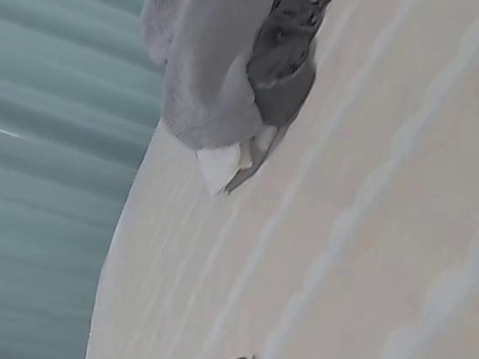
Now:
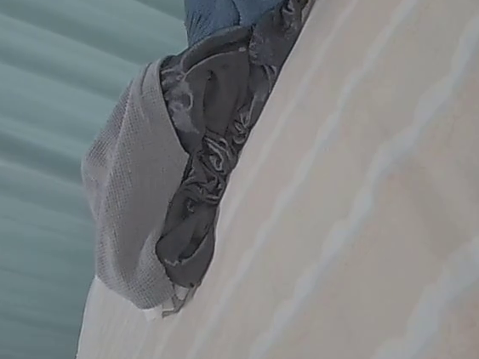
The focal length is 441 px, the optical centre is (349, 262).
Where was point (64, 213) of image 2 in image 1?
[76, 191]
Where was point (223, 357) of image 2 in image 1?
[363, 143]
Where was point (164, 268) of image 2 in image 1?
[254, 93]
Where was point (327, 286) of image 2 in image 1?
out of view
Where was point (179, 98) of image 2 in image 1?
out of view
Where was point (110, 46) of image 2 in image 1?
[128, 9]
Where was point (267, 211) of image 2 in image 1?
out of view
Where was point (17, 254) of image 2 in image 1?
[26, 237]
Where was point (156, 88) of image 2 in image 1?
out of view
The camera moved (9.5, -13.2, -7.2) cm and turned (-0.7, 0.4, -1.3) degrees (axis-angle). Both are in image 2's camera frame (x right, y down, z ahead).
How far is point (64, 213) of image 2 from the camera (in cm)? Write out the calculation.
Match in image 1: (76, 191)
Lens distortion: too large to triangulate
Depth ≈ 170.7 cm
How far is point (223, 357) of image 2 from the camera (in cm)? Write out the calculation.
Match in image 1: (363, 143)
Lens distortion: too large to triangulate
Depth ≈ 30.0 cm
